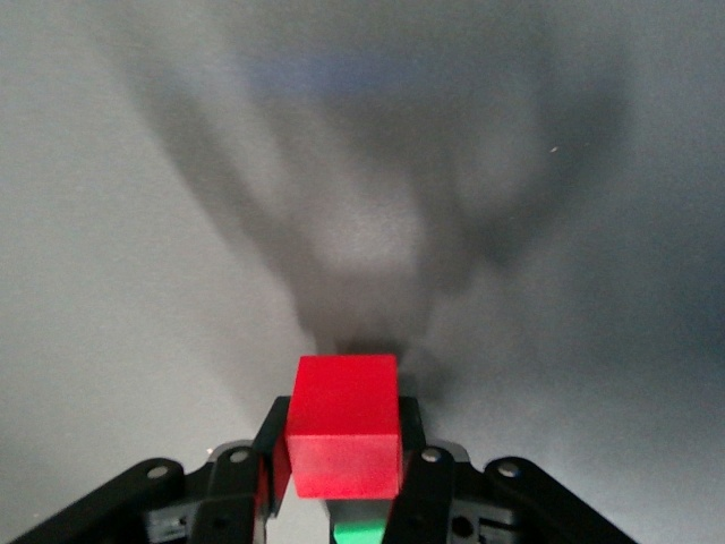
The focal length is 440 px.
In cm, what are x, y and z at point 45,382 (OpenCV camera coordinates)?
(-14.4, 4.9, 19.6)

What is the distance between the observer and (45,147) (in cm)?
13.5

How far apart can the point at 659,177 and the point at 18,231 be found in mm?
212

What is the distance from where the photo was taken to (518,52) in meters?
0.115

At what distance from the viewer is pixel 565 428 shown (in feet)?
0.654

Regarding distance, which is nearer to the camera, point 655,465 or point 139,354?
point 139,354

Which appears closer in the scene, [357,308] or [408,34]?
[408,34]

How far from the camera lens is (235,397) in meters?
0.196

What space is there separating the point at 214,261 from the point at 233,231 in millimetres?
15

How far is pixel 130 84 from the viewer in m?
0.123

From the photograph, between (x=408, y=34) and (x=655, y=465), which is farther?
(x=655, y=465)

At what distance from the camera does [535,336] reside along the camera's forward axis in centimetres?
16.9

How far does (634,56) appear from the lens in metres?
0.114

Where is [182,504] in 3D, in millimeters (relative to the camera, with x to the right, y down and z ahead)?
(-44, 56, 105)

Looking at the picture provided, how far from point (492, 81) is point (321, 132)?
50 mm

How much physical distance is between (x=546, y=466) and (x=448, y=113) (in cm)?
18.1

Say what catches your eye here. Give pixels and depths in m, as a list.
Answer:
- red cube (346, 425): 0.128 m

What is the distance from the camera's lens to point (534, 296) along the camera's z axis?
15.9 centimetres
